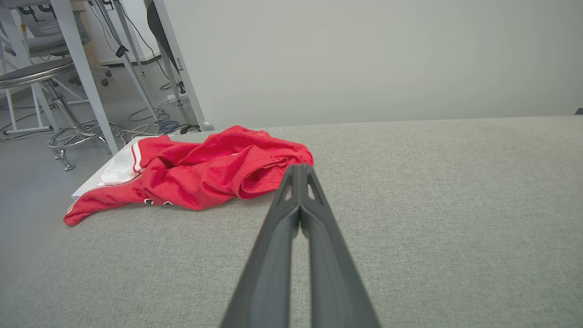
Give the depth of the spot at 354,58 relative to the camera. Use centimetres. 58.6 cm
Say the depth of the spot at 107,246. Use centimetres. 26.7 cm
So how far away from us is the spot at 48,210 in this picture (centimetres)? 85.5 cm
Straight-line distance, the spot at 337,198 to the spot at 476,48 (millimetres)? 569 mm
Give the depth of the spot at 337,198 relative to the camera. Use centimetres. 28.5 cm
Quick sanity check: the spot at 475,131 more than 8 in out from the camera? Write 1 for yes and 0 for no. 1
